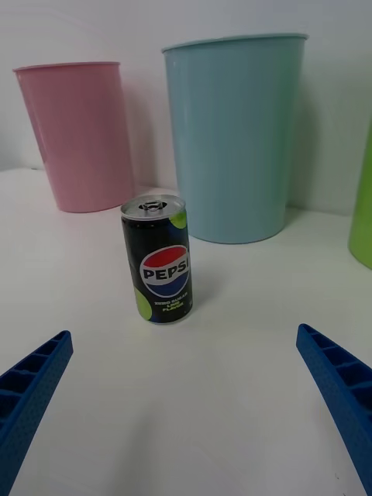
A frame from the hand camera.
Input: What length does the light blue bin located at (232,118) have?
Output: Estimated 219 millimeters.
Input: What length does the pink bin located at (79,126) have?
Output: Estimated 219 millimeters.
